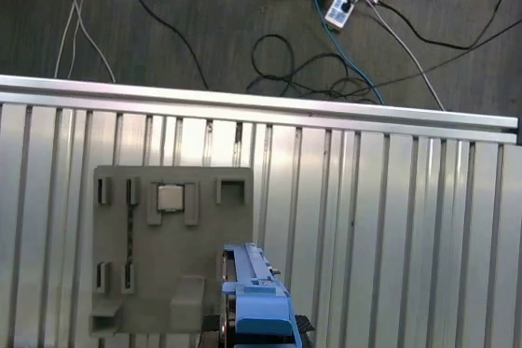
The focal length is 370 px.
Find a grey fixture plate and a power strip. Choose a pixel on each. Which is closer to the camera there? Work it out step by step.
Grey fixture plate: pixel (171, 243), depth ≈ 48.0 cm
Power strip: pixel (348, 0), depth ≈ 132.7 cm
Compare the depths: 48.0 < 132.7
Answer: grey fixture plate
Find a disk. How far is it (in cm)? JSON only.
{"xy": [254, 322], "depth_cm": 12.1}
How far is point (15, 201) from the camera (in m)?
0.48
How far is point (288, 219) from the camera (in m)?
0.49
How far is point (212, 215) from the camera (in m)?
0.48
